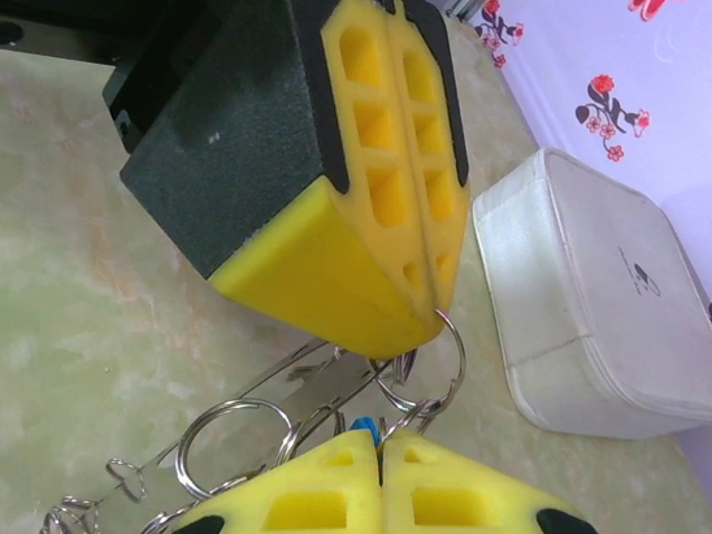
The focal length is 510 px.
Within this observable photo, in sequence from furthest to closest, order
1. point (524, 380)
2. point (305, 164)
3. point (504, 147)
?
point (504, 147) > point (524, 380) > point (305, 164)

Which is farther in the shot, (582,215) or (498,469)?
(582,215)

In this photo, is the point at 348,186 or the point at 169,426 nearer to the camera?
the point at 348,186

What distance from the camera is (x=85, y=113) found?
1.084ft

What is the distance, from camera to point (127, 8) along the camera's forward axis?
9.5 cm

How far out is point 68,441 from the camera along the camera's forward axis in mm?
246

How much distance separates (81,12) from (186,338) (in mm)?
232

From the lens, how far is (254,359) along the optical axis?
0.319 m

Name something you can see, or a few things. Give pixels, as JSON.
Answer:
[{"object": "blue key", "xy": [364, 426]}]

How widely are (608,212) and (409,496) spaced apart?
19.63 inches

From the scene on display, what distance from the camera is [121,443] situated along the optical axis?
0.258 m

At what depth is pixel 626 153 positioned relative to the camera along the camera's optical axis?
619mm

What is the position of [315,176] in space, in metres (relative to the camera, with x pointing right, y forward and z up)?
(-0.006, 0.074, 0.013)

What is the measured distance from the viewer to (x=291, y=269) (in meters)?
0.084

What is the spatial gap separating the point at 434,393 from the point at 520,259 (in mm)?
151

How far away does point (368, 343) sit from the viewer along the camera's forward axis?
9.8 centimetres

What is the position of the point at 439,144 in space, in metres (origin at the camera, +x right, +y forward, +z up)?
(0.018, 0.105, 0.026)

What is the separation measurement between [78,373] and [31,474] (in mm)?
49
